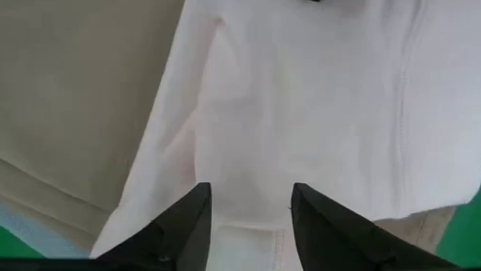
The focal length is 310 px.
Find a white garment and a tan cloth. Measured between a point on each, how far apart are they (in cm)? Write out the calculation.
White garment: pixel (329, 94), depth ≈ 12.5 cm
Tan cloth: pixel (36, 48), depth ≈ 13.2 cm
Gap across the image ≈ 12.4 cm
Depth gap = 13.2 − 12.5 = 0.7 cm
Distance = √(gap across the image² + depth gap²) = √(12.4² + 0.7²) = 12.4 cm
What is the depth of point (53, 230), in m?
0.13
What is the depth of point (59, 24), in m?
0.13
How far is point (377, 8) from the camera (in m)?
0.12
